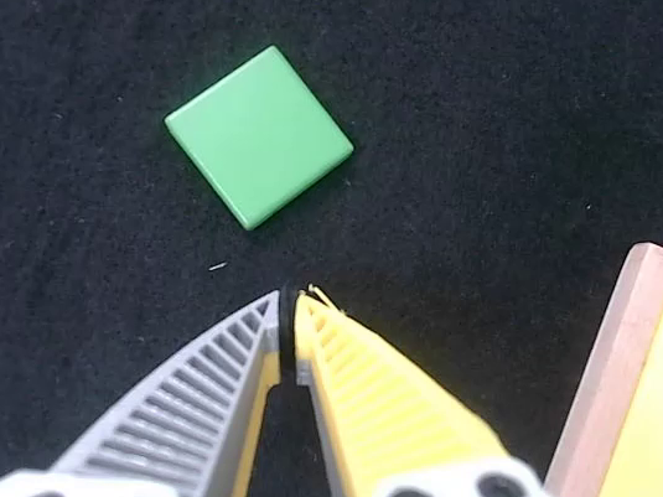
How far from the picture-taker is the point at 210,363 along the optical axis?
105 millimetres

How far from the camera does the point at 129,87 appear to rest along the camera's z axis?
146 millimetres

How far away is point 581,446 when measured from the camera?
151 mm

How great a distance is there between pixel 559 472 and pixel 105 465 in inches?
4.60

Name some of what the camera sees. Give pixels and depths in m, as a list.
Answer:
- green square (259, 138): 0.142 m

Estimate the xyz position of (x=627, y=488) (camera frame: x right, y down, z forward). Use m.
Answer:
(0.077, 0.062, 0.151)

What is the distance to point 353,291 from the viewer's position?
0.492 ft

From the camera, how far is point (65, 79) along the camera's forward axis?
0.144 metres

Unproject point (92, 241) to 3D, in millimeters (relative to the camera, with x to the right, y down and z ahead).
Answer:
(-61, -2, 142)

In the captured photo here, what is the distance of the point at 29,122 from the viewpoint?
0.467 ft

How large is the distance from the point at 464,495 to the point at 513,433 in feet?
0.283

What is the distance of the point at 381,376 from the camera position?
0.104 m

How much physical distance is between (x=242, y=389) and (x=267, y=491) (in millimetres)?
57

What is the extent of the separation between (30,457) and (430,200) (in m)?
0.120

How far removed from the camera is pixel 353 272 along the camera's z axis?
0.493 feet
